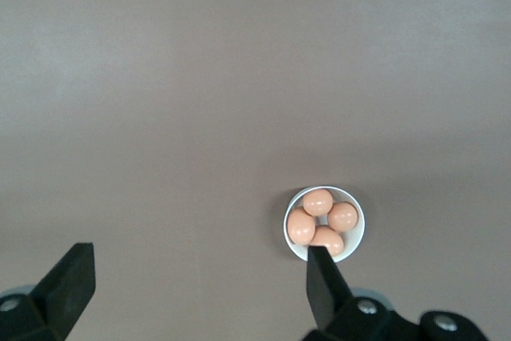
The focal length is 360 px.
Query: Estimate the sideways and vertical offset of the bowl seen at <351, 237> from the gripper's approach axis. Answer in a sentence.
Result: The sideways and vertical offset from the gripper's axis to the bowl seen at <351, 237> is 19.8 cm right and 15.4 cm down.
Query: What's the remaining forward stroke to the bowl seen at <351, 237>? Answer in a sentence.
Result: Counting only the direction the gripper points, the bowl seen at <351, 237> is ahead of the jaw tips by 35.4 cm.
